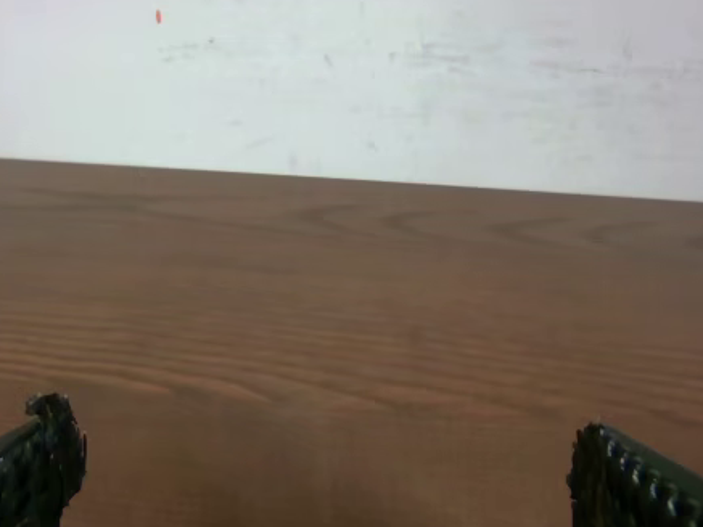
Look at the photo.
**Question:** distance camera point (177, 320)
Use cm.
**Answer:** 37.7

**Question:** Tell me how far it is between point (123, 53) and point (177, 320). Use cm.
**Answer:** 33.3

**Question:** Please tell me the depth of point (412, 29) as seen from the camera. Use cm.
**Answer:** 53.2

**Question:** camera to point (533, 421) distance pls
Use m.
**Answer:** 0.322

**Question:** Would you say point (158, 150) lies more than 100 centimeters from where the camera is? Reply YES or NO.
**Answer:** NO

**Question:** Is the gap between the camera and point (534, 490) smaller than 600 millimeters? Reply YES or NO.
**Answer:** YES

